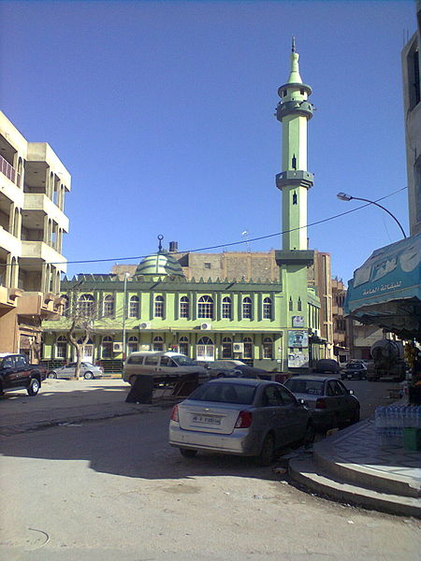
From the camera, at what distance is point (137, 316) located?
55.0m

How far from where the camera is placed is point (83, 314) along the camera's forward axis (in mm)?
44344

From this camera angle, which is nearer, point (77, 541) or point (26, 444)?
point (77, 541)

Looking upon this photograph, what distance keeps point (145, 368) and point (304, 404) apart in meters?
16.7

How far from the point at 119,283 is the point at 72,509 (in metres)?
49.7

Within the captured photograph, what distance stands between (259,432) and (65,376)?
35.5 m

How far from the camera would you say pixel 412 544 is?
546cm

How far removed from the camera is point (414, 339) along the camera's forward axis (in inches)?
690

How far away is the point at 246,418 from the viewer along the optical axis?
28.2 ft

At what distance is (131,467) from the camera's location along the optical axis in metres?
8.66

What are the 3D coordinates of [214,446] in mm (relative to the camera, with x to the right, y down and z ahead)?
(66, 2607, 8547)

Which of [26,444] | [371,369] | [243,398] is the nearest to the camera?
[243,398]

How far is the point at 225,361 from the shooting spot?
3856cm

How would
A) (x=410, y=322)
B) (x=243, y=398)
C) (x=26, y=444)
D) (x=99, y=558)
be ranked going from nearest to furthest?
(x=99, y=558) → (x=243, y=398) → (x=26, y=444) → (x=410, y=322)

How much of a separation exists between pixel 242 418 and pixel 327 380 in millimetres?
5604

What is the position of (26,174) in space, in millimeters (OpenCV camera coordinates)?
(-12528, -7236, 37094)

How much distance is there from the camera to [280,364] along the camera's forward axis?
178ft

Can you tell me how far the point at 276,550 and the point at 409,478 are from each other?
112 inches

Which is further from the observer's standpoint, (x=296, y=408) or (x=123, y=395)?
(x=123, y=395)

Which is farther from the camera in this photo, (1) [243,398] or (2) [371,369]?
(2) [371,369]

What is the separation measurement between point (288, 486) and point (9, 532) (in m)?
3.96

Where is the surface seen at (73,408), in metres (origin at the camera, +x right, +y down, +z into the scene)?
(-4.69, 4.37, 18.61)

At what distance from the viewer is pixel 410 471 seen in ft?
25.0
